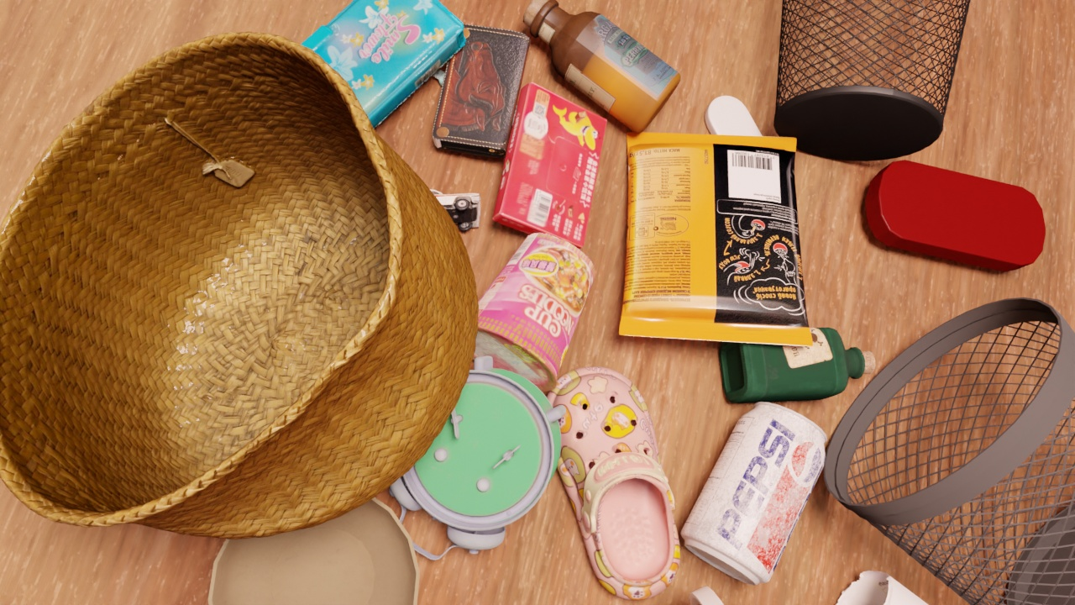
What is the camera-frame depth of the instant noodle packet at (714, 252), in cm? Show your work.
Edges: (711, 134), (711, 341)
Actual size across the line of sight ≈ 18.8 cm
Size in pixels = 341 − 134 = 207 px
Focal length ≈ 770 px
Distance = focal length × actual size ÷ size in pixels = 770 × 18.8 ÷ 207 = 69.9 cm
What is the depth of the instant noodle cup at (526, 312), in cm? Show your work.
Edges: (557, 236), (506, 369)
Actual size across the line of sight ≈ 12.1 cm
Size in pixels = √((557 − 506)² + (369 − 236)²) = 142 px
Distance = focal length × actual size ÷ size in pixels = 770 × 12.1 ÷ 142 = 65.6 cm
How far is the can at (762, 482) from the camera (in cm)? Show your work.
Edges: (797, 411), (718, 569)
Actual size across the line of sight ≈ 14.8 cm
Size in pixels = √((797 − 718)² + (569 − 411)²) = 177 px
Distance = focal length × actual size ÷ size in pixels = 770 × 14.8 ÷ 177 = 64.4 cm
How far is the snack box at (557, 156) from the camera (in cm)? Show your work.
Edges: (553, 92), (525, 232)
Actual size across the line of sight ≈ 13.1 cm
Size in pixels = √((553 − 525)² + (232 − 92)²) = 143 px
Distance = focal length × actual size ÷ size in pixels = 770 × 13.1 ÷ 143 = 70.5 cm
